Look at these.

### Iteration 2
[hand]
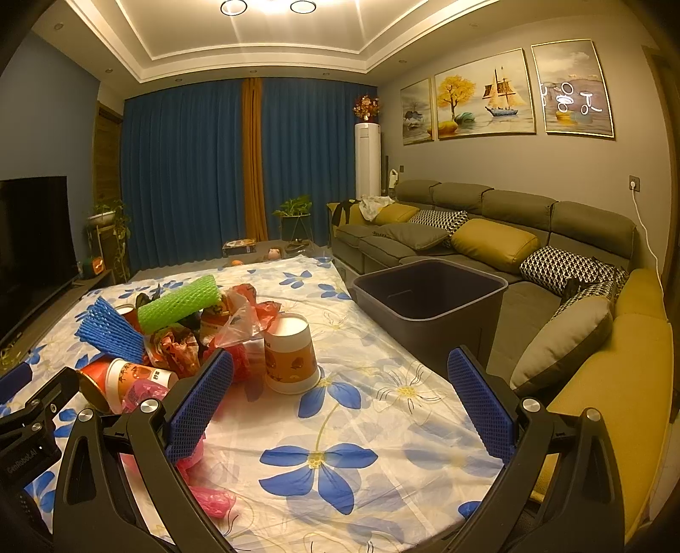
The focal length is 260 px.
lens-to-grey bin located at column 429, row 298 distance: 2 feet
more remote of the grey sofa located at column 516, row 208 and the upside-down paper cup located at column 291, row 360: the grey sofa
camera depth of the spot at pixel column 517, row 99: 4 feet
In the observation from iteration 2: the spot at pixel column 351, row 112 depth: 10 feet

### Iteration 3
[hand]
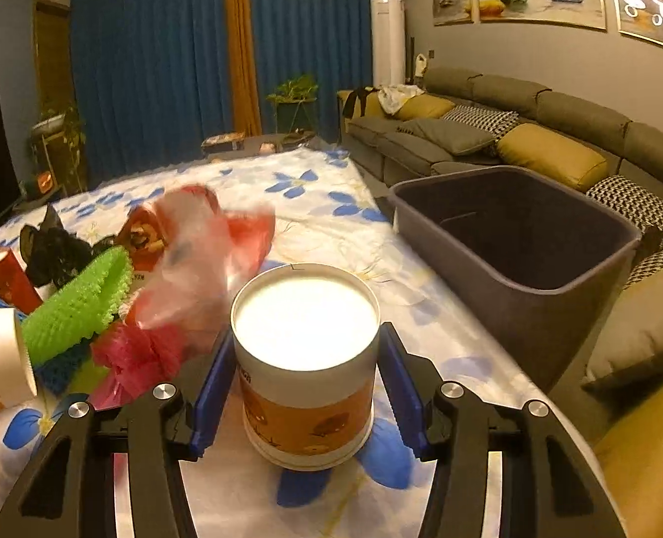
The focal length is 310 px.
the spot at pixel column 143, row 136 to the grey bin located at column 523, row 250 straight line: 11 feet

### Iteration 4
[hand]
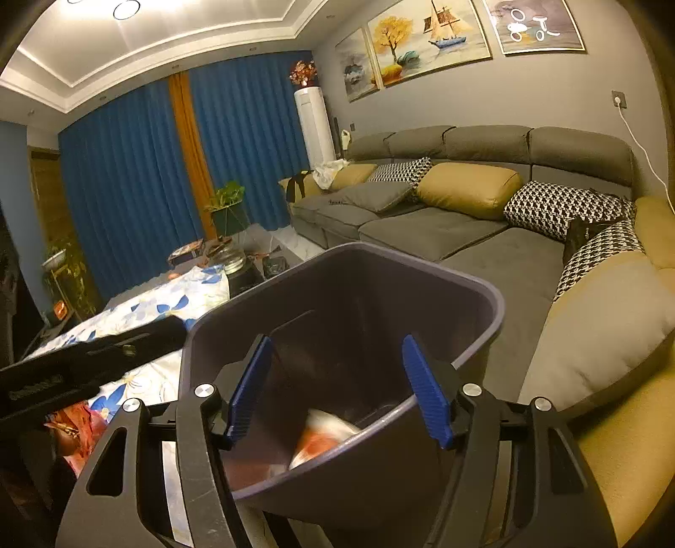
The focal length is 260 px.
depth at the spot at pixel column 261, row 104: 9 feet
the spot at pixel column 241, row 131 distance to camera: 9 feet
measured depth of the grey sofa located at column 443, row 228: 4 feet
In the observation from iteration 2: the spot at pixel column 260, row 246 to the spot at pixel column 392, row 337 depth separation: 5 feet
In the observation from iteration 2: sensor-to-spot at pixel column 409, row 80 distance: 8 feet

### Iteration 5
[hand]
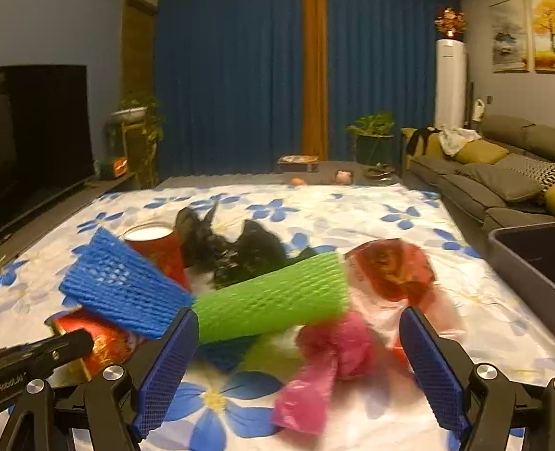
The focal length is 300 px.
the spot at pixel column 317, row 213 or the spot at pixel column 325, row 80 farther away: the spot at pixel column 325, row 80
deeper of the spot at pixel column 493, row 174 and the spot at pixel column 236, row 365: the spot at pixel column 493, row 174
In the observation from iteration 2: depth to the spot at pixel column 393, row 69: 8 feet
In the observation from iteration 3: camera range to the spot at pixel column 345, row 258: 1 foot
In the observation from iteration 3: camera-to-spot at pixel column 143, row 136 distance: 8 feet
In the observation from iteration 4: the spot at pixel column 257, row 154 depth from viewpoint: 9 feet
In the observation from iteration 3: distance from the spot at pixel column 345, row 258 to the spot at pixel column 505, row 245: 1 foot
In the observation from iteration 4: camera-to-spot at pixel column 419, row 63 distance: 5 feet
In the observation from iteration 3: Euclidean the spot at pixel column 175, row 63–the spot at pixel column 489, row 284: 11 feet
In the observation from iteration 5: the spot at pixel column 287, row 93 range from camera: 10 feet
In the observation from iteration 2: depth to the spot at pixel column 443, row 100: 7 feet
